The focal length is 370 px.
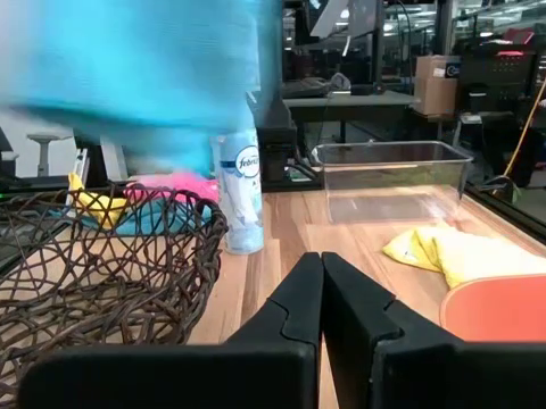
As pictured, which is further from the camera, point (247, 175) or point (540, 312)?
point (247, 175)

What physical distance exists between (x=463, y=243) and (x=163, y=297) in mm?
387

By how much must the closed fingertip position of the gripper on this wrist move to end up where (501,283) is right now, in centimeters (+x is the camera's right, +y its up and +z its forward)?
(12.0, -2.8, 10.3)

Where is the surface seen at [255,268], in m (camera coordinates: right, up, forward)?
(-0.022, -0.083, 0.481)

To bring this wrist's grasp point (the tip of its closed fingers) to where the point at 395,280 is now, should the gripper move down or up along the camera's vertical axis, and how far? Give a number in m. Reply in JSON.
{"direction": "down", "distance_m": 0.071}

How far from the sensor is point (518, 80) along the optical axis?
220.8cm

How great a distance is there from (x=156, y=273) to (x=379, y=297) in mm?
421

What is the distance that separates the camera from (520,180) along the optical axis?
9.840ft

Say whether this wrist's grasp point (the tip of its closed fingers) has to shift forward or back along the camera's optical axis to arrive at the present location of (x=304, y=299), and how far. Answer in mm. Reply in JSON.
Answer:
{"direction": "back", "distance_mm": 33}

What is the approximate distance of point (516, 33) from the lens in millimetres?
2104

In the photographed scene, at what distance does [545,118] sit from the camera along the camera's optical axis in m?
2.580

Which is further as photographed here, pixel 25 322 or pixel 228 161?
pixel 228 161

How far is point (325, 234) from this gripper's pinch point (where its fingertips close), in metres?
0.463

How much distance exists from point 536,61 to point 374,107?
1741 millimetres

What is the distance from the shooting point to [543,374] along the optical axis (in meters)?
0.034

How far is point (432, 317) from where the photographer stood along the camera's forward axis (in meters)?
0.369

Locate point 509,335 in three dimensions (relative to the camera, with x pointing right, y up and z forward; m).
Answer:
(0.146, -0.081, 0.221)

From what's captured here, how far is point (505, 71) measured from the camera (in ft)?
7.173

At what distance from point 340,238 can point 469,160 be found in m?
0.244

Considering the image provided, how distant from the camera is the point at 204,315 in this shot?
39.4cm

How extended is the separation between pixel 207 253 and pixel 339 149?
1.459 feet

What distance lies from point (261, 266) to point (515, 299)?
1.038 ft

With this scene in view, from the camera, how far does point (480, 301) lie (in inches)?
8.37

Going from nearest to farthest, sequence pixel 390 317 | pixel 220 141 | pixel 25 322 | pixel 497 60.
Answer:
pixel 390 317, pixel 25 322, pixel 220 141, pixel 497 60

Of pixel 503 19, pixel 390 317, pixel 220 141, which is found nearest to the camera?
pixel 390 317

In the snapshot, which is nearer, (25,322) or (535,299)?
(535,299)

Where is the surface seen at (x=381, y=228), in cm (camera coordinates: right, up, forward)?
(17.0, -3.8, 57.3)
